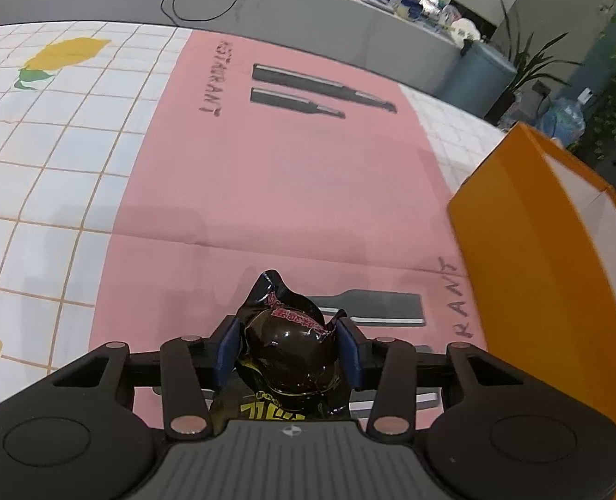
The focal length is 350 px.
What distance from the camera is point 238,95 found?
0.295 metres

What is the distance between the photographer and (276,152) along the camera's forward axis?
0.268 m

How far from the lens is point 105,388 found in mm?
66

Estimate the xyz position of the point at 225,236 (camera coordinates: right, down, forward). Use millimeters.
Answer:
(-51, -8, 210)

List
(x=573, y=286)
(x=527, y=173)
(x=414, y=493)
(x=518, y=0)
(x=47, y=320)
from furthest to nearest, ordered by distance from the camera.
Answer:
(x=518, y=0) > (x=527, y=173) > (x=573, y=286) > (x=47, y=320) > (x=414, y=493)

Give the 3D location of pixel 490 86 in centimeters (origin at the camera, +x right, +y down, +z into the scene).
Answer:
(79.2, -69.4, 121.6)

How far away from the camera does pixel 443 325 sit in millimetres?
232

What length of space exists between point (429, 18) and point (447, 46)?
164 mm

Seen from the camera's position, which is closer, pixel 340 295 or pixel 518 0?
pixel 340 295

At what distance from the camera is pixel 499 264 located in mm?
238

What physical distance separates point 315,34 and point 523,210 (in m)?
1.311

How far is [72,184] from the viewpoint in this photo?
188mm

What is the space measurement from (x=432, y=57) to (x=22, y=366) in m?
1.653

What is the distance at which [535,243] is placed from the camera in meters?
0.206

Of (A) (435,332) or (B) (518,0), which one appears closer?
(A) (435,332)

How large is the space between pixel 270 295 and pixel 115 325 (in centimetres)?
8.7

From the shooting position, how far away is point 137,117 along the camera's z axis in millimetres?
239

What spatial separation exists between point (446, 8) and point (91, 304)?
178.2 cm

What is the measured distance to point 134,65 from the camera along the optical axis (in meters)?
0.275

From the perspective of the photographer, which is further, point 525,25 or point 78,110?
point 525,25

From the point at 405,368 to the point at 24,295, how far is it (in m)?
0.190

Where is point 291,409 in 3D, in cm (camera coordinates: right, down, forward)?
(-0.6, 6.0, 12.0)

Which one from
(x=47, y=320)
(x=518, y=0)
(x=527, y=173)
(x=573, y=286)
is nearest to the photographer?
(x=47, y=320)
